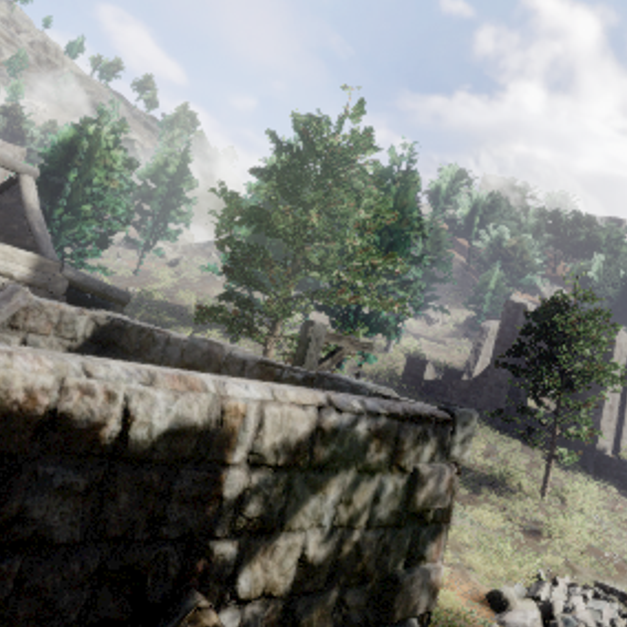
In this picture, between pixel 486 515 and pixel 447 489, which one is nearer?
pixel 447 489

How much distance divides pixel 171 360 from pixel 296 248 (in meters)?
13.2

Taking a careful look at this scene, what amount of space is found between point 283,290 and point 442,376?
989 inches

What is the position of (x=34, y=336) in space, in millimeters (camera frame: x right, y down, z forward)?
(-3368, 163, 9792)

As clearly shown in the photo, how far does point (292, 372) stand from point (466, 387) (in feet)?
99.8

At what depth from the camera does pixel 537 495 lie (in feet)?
83.6

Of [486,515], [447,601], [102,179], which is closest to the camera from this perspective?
[447,601]

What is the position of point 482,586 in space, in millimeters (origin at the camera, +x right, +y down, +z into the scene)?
(3990, 6016, 17293)

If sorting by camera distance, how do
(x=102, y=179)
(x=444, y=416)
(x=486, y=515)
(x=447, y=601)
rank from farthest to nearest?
(x=102, y=179) > (x=486, y=515) > (x=447, y=601) > (x=444, y=416)

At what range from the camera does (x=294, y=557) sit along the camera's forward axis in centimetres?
546

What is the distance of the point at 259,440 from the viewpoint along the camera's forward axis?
197 inches

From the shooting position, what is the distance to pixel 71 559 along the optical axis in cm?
420

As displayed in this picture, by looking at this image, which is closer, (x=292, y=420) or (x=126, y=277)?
(x=292, y=420)

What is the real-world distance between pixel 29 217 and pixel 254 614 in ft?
67.4

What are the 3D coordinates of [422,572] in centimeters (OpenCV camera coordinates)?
(101, 217, 665)

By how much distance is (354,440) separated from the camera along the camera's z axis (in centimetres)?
572

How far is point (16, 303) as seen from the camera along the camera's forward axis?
31.1 feet

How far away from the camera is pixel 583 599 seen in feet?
56.3

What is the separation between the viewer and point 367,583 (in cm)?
616

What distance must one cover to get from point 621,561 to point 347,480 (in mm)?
18474

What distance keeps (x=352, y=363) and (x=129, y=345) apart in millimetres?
32209

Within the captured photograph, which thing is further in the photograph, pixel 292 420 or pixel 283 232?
pixel 283 232

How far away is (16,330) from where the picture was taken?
9620mm
